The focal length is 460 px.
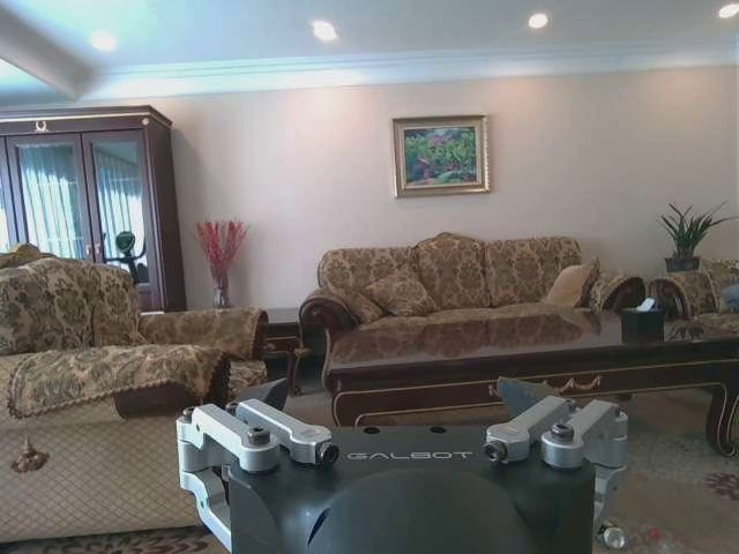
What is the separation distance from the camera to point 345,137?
374.7 cm

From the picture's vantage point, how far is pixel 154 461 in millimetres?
1510

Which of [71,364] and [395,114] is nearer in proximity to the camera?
[71,364]

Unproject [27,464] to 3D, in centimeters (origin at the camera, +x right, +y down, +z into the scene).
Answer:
(-101.8, 53.7, 133.5)

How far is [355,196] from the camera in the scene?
378.5 cm

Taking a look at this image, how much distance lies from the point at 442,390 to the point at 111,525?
124.9 centimetres

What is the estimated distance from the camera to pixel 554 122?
381.3 centimetres

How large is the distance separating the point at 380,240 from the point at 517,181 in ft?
4.152

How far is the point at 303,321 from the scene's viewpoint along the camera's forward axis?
2.902 m

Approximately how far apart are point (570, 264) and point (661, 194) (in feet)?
3.821

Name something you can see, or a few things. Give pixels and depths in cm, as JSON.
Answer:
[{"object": "table", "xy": [531, 347], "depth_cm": 183.7}]

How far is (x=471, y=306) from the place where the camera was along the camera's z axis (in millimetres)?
3526

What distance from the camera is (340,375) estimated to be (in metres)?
1.730

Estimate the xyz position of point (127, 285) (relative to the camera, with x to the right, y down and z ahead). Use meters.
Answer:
(-1.212, 0.011, 2.252)

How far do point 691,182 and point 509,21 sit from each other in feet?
6.984

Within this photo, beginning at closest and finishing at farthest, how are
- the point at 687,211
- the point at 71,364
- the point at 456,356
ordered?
the point at 71,364 < the point at 456,356 < the point at 687,211

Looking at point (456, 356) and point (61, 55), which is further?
point (61, 55)

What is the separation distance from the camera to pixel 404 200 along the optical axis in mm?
3806
